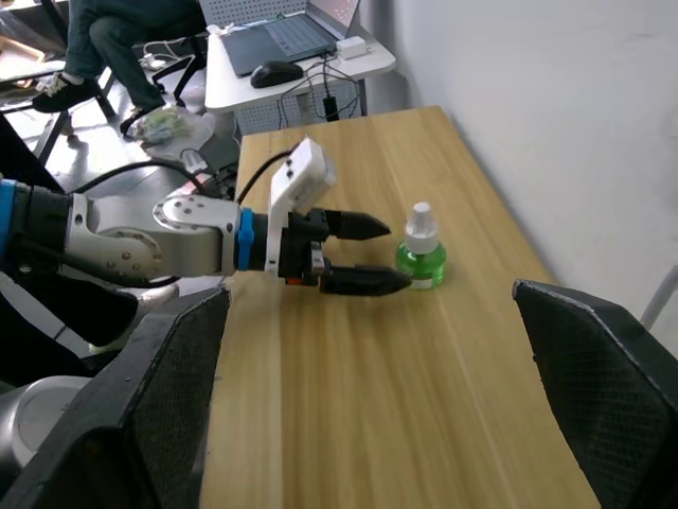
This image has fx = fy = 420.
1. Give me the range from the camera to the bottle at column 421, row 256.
Around 37 cm
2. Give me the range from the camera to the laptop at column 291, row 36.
Around 92 cm
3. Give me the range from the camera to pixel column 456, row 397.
Around 31 cm
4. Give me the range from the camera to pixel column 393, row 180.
Around 51 cm
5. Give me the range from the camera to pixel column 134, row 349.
Around 7 cm
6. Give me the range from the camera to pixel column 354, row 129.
Around 60 cm
